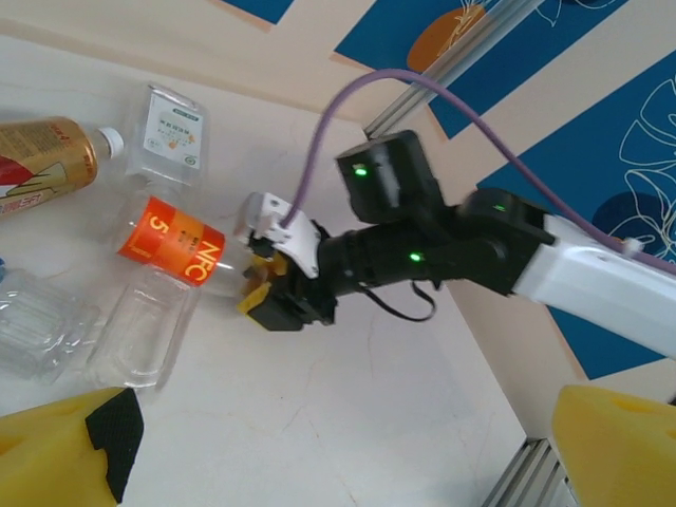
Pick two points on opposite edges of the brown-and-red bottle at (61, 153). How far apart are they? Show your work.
Physical span ≈ 6.7 cm
Edge pixels: (61, 117), (61, 195)
Apparent span = 195 − 117 = 78 px
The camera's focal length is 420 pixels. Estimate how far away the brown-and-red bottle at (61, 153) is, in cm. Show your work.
Depth = focal length × physical span ÷ apparent span = 420 × 6.7 ÷ 78 = 36.1 cm
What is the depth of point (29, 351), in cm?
30.7
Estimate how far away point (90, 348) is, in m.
0.341
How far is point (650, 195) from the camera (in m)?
0.658
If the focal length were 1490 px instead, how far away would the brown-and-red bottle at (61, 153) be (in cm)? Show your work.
Depth = focal length × physical span ÷ apparent span = 1490 × 6.7 ÷ 78 = 128.0 cm
